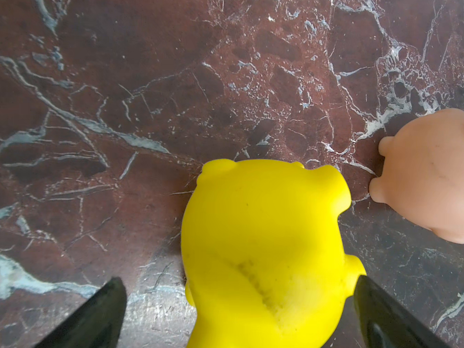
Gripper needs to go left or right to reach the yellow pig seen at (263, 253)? Right
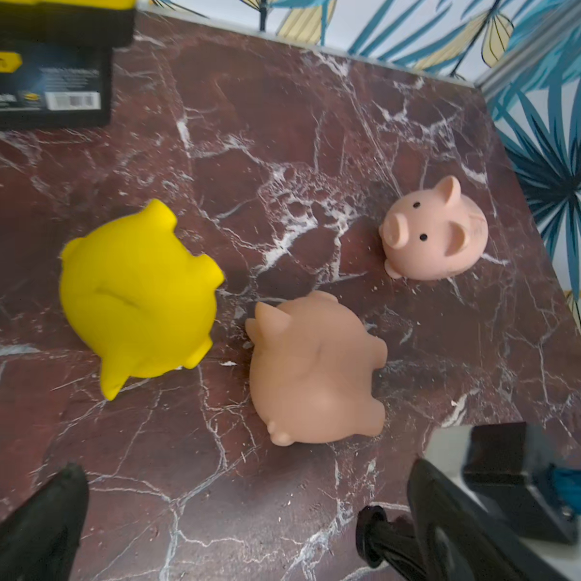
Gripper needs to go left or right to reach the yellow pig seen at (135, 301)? Left
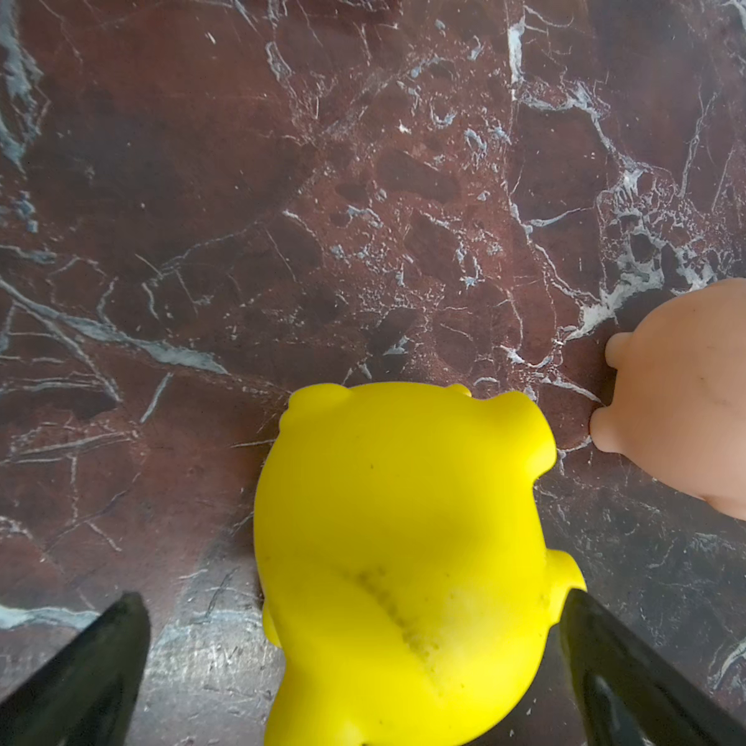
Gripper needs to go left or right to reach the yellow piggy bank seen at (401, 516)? Right
